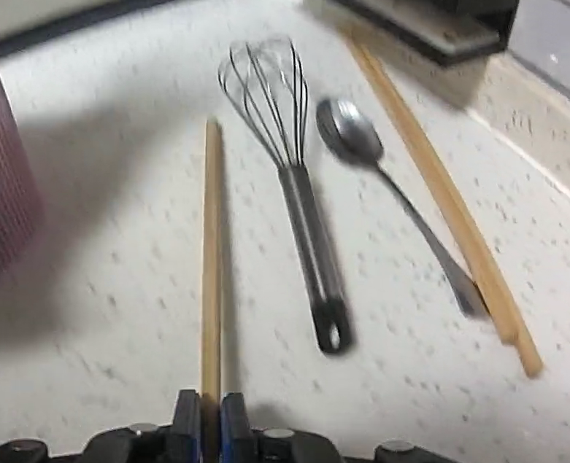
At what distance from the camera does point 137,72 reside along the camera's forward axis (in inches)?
12.79

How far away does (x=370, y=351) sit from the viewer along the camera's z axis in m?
0.202

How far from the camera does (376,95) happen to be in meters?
0.314

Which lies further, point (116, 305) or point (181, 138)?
point (181, 138)

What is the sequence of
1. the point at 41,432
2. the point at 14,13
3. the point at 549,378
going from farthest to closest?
the point at 14,13, the point at 549,378, the point at 41,432

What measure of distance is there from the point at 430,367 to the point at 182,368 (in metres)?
0.093

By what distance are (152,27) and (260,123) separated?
0.143m

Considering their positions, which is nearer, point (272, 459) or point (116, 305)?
point (272, 459)

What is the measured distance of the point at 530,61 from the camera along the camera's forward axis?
0.270 m

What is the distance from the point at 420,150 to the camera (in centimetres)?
27.6

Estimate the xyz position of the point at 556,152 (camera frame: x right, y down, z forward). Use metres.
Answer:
(0.145, -0.044, 0.264)

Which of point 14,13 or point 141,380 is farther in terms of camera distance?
point 14,13

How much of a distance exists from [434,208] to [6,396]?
0.203m

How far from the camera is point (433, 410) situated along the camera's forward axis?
186 mm

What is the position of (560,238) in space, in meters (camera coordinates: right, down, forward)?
(0.137, 0.001, 0.246)

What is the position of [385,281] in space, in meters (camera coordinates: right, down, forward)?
(0.042, 0.020, 0.224)

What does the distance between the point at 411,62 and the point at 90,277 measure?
23.6cm

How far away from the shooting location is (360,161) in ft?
0.872

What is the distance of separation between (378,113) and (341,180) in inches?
2.48

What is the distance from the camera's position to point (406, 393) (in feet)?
0.625

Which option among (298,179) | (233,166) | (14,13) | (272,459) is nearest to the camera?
(272,459)

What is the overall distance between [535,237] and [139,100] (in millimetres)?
227

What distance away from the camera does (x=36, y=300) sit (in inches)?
8.13
